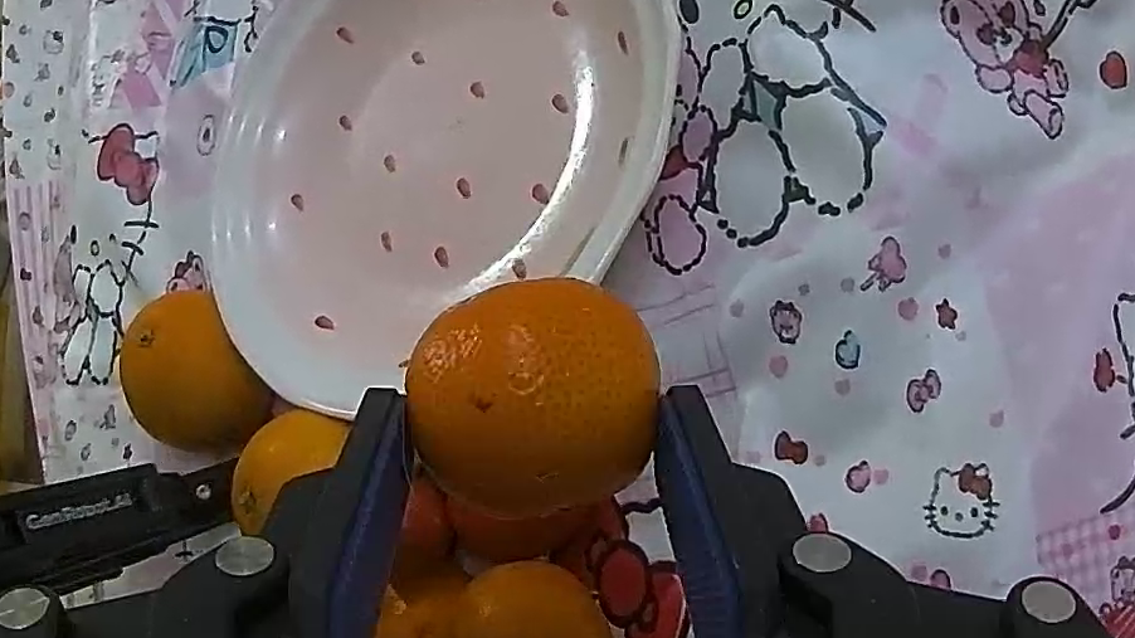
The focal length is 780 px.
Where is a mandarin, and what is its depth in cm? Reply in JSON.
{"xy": [534, 390], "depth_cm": 11.1}
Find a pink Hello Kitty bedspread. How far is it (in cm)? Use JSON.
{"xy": [1068, 6], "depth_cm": 16.9}
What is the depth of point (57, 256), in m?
0.373
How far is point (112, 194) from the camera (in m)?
0.348
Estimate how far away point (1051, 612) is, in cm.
6.0
